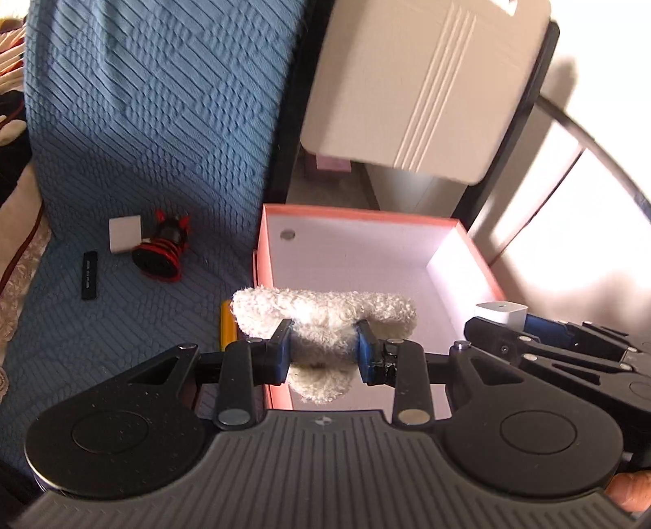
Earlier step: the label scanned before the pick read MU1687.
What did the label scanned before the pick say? MU1687
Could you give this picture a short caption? Gripper holding a fluffy white item
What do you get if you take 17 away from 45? 28
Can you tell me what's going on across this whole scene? A black gripper with blue-tipped jaws holds a fluffy white item over an open box with pink edges. To the left, a textured blue cover has a few small objects lying on it, including a red and black figure with horns. A pale plastic panel with a dark frame stands behind the box.
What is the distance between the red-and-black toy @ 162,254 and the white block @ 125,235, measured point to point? 10.1 centimeters
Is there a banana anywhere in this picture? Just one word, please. No
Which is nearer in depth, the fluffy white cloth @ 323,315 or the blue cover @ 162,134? the fluffy white cloth
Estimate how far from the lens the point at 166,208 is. 38.9 centimeters
